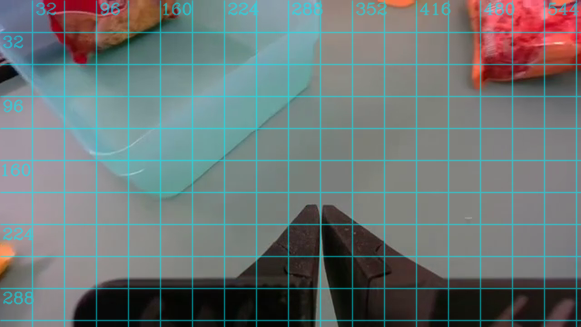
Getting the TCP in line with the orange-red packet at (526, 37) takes 7 inches right and 3 inches up.
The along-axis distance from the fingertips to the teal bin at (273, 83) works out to 5 inches.
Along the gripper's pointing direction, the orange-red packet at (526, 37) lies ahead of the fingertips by 6 inches.
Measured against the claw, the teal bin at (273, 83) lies left.
